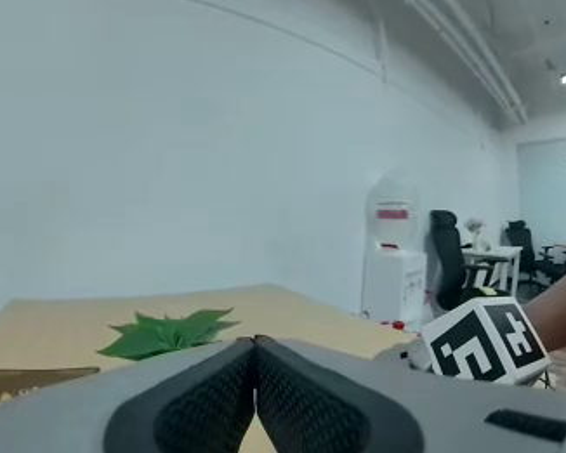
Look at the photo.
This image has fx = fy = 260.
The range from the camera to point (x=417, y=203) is 155cm.
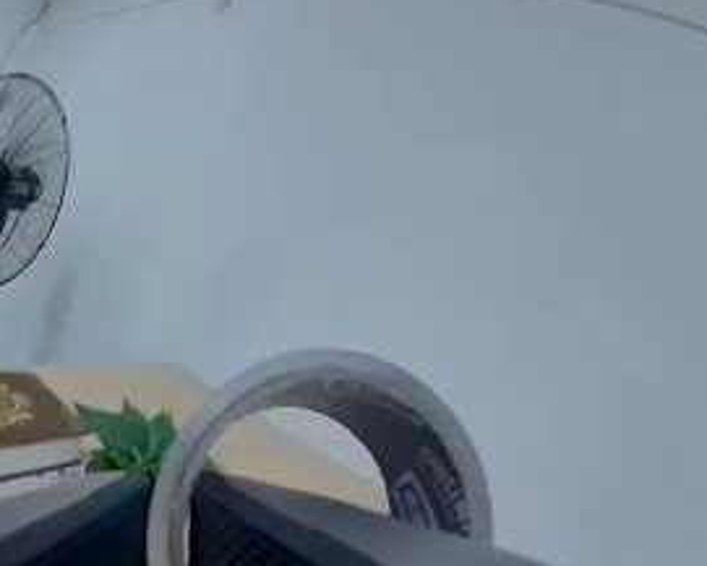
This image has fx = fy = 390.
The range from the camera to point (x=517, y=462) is 89cm.
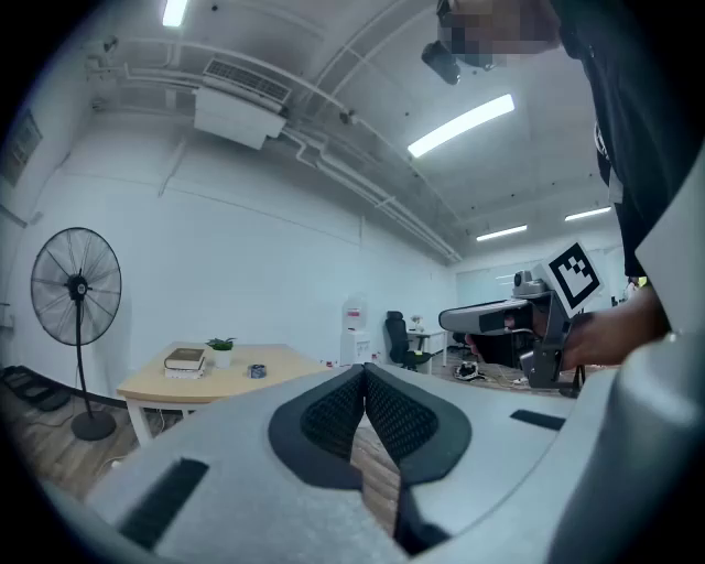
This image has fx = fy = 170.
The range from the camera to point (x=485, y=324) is 14cm.
